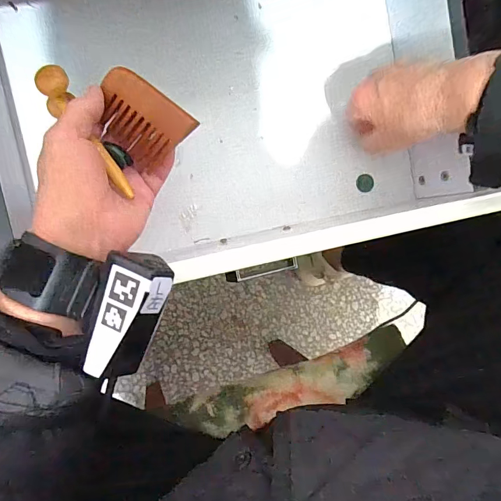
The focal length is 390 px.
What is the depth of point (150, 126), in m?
0.262
